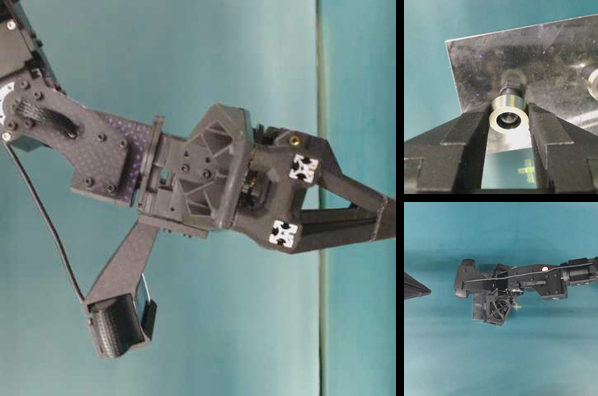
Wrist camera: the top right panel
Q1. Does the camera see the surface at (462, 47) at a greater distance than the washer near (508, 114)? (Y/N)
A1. Y.

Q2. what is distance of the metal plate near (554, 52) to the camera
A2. 0.204 m.

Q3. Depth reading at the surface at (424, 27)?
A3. 0.231 m.

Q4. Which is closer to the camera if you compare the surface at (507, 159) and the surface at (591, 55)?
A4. The surface at (591, 55).

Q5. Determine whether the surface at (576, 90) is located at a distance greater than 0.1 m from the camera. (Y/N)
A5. Y.

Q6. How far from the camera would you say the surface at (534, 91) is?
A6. 0.212 m.

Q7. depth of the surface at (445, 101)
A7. 0.246 m.

